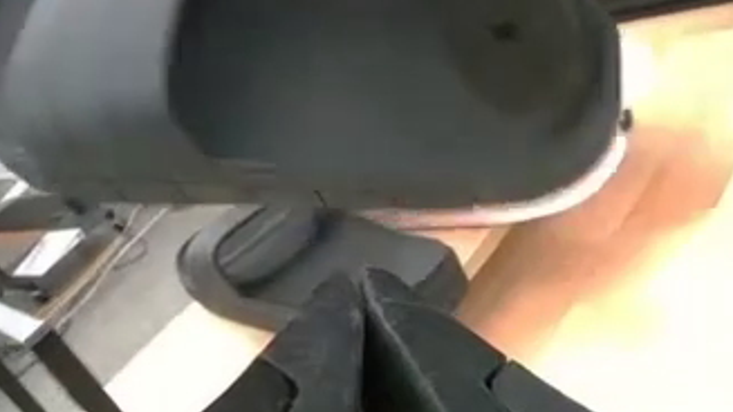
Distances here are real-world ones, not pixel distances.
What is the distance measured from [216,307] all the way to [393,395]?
1.338 feet

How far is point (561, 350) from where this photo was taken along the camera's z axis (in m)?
0.40

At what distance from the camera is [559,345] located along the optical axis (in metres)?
0.41

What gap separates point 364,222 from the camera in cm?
45.8

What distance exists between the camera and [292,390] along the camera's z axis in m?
0.07

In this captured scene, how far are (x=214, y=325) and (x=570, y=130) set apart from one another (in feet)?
1.10

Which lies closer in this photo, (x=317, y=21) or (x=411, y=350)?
(x=411, y=350)

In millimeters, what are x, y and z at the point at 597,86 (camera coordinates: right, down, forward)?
(60, -32, 199)

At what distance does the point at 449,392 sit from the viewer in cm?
7.1

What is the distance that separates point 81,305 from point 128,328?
0.49 metres

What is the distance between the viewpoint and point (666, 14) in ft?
2.33

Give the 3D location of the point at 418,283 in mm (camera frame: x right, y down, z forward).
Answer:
(24, 38, 371)

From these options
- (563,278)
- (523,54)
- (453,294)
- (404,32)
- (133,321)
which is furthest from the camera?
(133,321)

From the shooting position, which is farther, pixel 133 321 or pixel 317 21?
pixel 133 321

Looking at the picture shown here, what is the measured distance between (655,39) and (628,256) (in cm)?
31.3

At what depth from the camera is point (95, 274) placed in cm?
322.3

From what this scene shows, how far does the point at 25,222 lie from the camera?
4019 mm

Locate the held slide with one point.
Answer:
[299,70]
